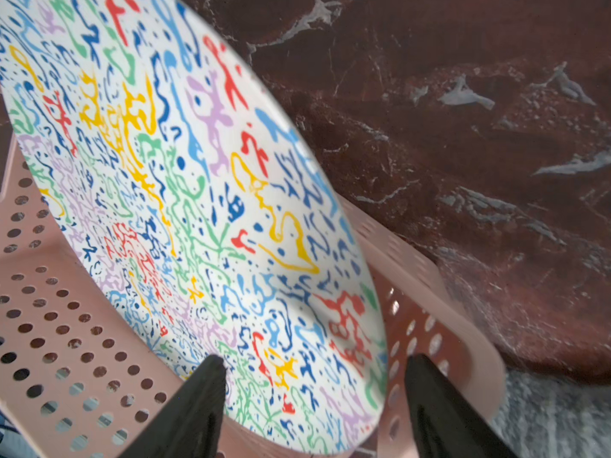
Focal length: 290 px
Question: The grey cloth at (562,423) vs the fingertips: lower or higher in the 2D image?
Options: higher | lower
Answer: lower

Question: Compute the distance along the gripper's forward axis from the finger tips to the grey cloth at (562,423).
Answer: 13 mm

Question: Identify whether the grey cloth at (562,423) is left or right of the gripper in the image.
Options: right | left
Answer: right

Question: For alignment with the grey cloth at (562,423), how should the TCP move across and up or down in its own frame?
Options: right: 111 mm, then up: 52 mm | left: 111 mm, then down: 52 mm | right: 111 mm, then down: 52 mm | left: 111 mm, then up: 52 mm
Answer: right: 111 mm, then down: 52 mm

